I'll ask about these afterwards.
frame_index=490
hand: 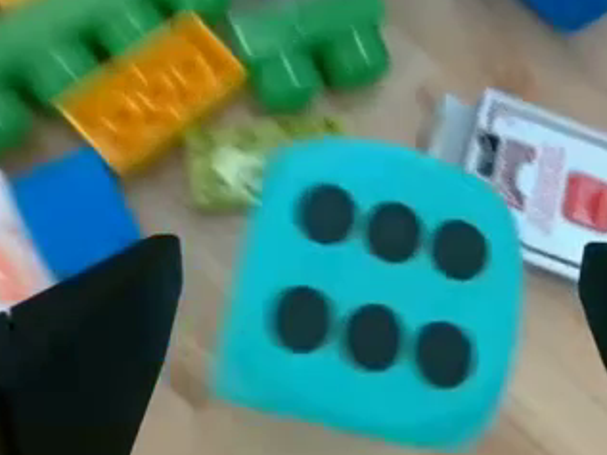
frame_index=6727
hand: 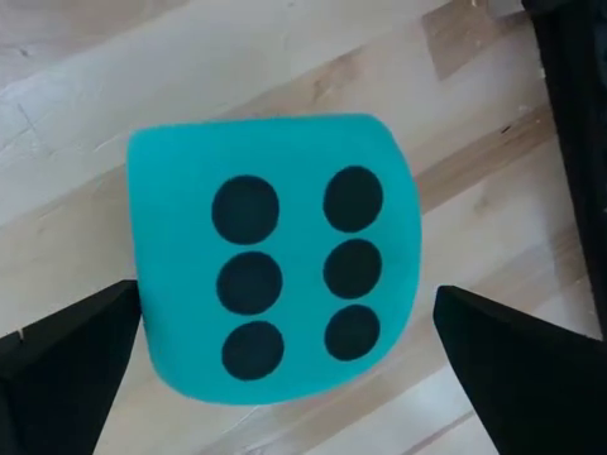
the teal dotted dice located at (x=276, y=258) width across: 3 in
